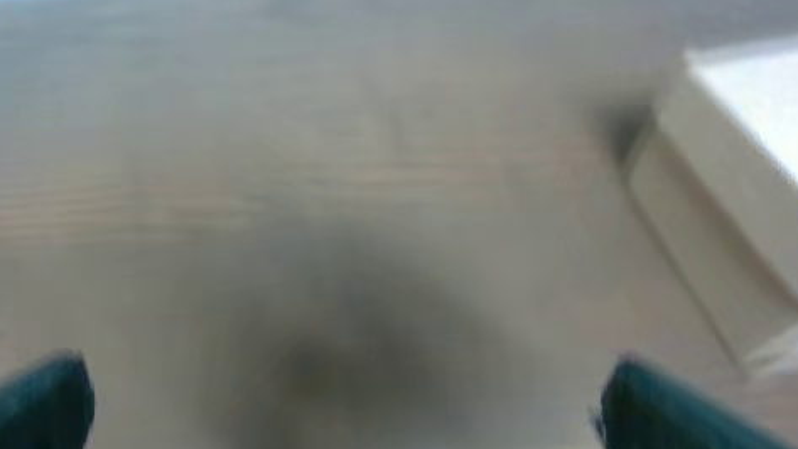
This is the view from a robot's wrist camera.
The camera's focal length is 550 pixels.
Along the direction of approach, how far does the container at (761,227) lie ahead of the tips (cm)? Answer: 14.6 cm
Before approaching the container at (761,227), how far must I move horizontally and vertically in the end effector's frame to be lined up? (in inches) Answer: Right 7.6 in, then down 2.0 in
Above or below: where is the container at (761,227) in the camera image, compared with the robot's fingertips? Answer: Above
